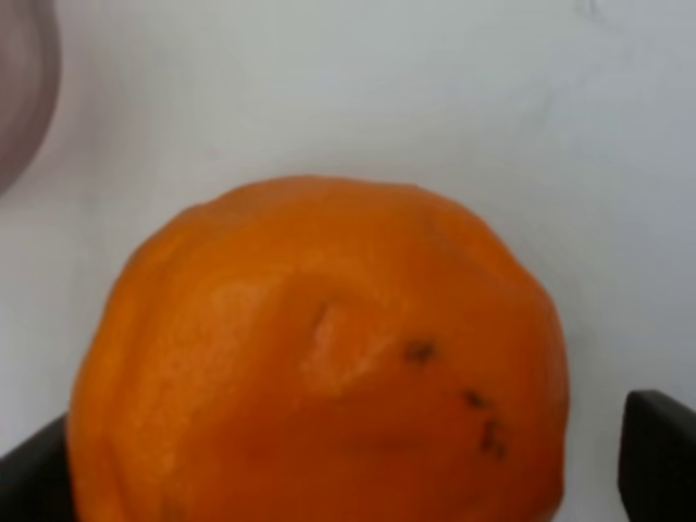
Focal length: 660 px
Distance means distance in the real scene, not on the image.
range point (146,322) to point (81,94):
5.9 cm.
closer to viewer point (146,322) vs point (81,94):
Point (146,322).
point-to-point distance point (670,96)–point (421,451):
8.7 cm.
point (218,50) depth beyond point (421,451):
3.9 cm.
